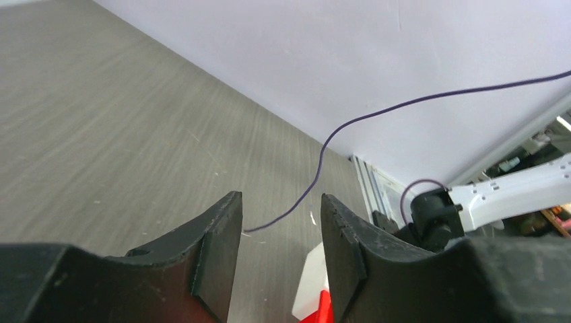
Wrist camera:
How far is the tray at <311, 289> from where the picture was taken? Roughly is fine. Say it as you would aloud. thirty-three centimetres
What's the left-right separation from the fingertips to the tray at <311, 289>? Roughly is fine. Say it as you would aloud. right: three centimetres
